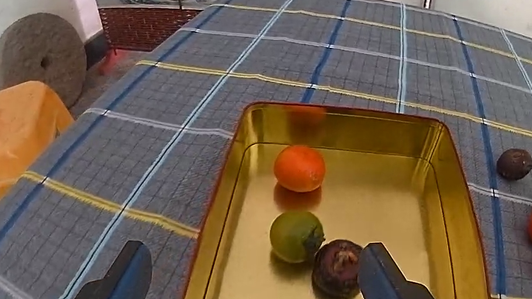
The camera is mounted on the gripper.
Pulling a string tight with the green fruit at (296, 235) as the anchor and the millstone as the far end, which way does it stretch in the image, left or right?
left
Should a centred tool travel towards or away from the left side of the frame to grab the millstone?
towards
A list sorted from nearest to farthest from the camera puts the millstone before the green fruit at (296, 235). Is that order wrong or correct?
wrong
